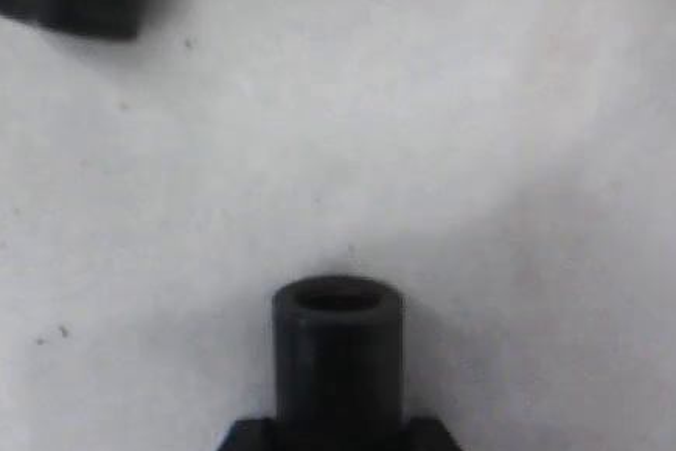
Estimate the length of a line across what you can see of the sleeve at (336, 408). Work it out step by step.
True size ~ 1.8 cm
Opposite edges: (277, 408), (401, 408)
Size in pixels = 401 - 277 = 124 px
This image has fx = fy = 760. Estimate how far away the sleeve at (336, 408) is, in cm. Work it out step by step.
Distance = focal length * true size / size in pixels = 760 * 1.8 / 124 = 11.0 cm
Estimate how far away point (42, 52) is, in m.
0.106
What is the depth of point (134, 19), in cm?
9.5
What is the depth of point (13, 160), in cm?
11.0
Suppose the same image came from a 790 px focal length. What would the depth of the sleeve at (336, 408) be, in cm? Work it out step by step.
Distance = focal length * true size / size in pixels = 790 * 1.8 / 124 = 11.5 cm
